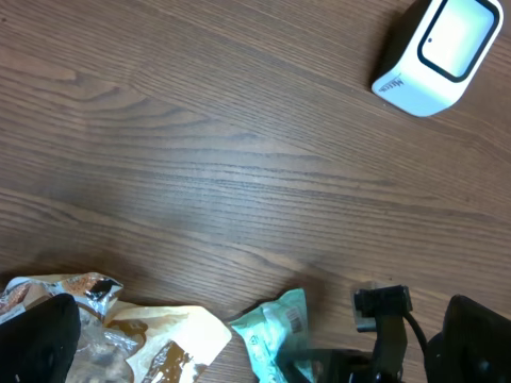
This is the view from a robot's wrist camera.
closer object to fingertips the pale green packet located at <270, 328> vs the small white barcode scanner located at <445, 31>: pale green packet
